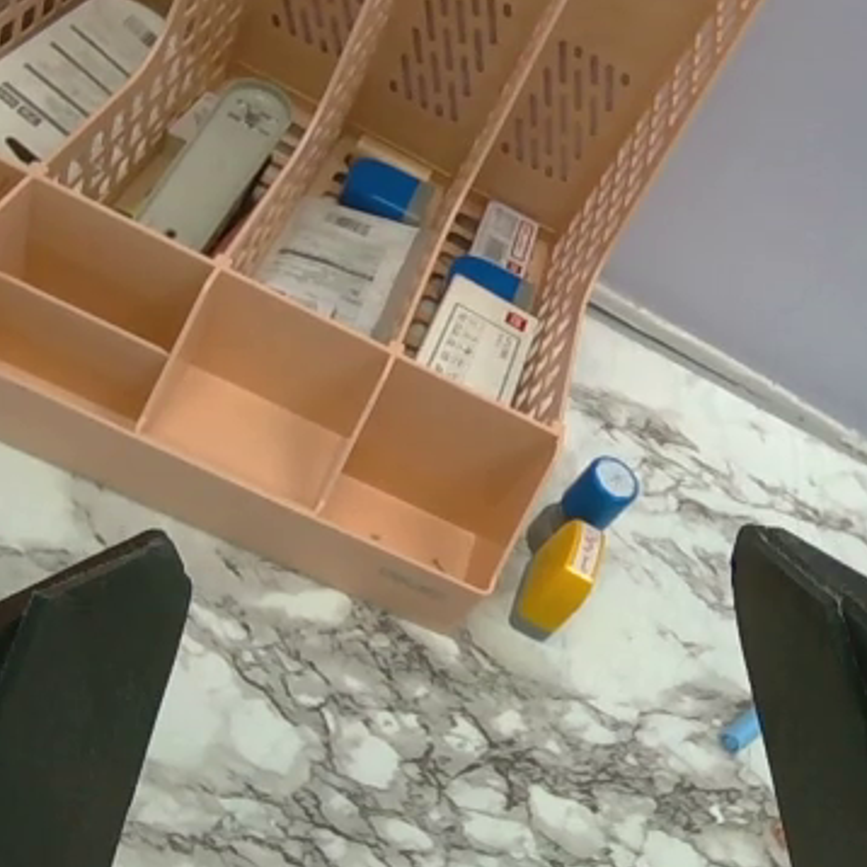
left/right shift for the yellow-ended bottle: right by 1.4 inches
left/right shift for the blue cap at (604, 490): right by 2.2 inches
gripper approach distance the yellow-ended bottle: 5.7 inches
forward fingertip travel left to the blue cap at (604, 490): 7.3 inches
